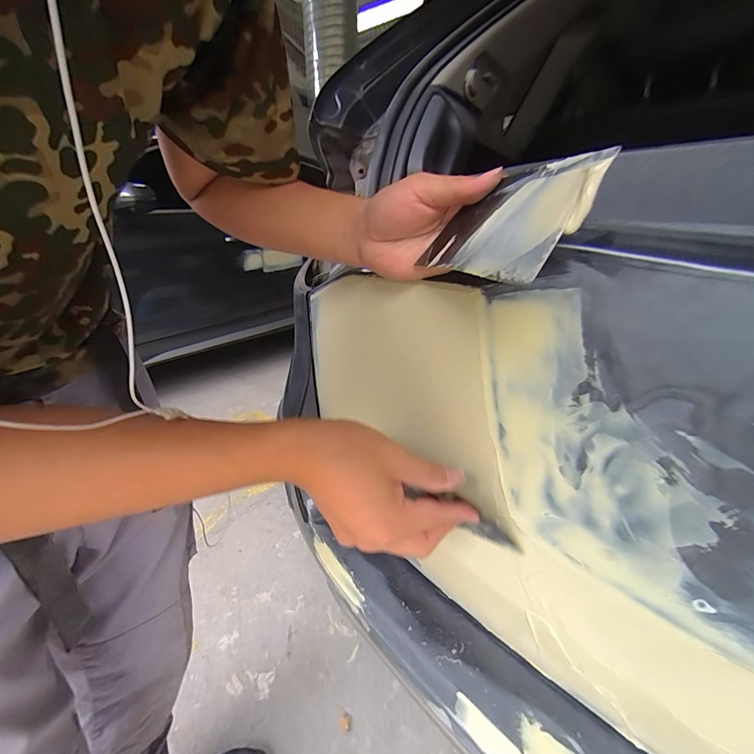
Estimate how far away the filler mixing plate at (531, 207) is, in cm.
22.2
